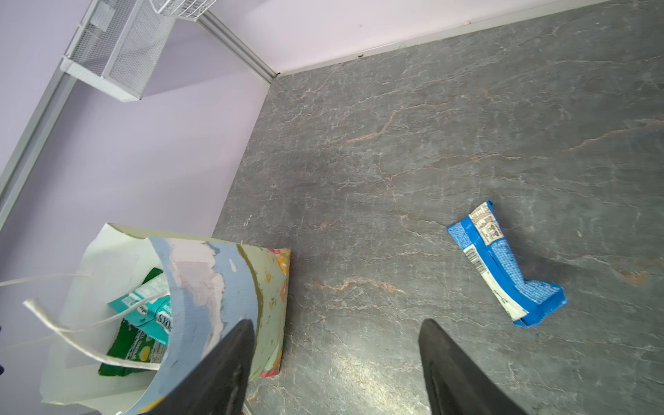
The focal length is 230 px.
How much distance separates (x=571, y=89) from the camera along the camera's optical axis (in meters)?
0.283

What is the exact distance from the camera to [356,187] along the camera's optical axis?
0.430 meters

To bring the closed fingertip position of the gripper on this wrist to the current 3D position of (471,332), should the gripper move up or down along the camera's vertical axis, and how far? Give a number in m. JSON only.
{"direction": "down", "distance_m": 0.091}

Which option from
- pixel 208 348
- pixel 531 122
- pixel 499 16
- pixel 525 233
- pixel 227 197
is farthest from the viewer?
pixel 227 197

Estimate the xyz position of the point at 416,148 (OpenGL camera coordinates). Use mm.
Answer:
(136, 81, -381)

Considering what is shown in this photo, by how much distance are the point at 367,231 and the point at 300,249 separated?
0.152m

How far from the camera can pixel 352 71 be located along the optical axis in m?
0.532

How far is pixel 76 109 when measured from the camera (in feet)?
1.600

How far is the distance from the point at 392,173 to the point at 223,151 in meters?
0.555

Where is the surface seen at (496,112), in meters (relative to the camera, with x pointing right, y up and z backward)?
(0.227, 0.116, -0.325)

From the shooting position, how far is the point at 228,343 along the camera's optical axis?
0.080m

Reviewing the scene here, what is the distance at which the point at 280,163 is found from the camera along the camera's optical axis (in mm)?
595

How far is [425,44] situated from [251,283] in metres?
0.486

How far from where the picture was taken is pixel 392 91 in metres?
0.446

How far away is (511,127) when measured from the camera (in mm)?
309

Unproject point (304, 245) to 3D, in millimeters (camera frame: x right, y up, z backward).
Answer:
(-59, -81, -466)

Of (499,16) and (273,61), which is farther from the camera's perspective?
(273,61)

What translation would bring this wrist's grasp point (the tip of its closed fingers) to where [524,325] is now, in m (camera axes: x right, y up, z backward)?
(0.195, -0.067, -0.142)

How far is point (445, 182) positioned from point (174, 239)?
0.364m

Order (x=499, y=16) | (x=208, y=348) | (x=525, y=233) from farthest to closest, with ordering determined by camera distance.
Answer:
(x=499, y=16) → (x=525, y=233) → (x=208, y=348)

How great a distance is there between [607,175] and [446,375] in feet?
1.033

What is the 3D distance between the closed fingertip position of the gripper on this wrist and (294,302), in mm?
373

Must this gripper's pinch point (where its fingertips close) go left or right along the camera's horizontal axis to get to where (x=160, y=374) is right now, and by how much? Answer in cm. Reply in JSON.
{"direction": "left", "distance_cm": 15.4}

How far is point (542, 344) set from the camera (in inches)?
9.29

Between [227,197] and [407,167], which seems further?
[227,197]

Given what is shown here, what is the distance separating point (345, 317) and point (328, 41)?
21.84 inches

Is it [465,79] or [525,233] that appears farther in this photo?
[465,79]
